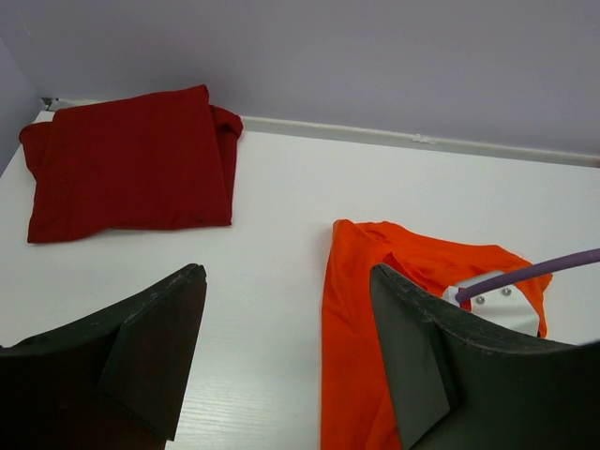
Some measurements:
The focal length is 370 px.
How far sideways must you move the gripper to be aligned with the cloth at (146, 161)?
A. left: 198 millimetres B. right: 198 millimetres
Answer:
A. left: 198 millimetres
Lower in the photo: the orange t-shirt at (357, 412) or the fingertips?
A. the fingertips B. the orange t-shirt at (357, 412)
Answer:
B. the orange t-shirt at (357, 412)
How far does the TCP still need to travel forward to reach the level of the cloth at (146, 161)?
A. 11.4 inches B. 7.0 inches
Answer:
A. 11.4 inches
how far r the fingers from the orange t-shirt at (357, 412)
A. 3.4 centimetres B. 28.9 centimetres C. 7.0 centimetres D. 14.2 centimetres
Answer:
B. 28.9 centimetres
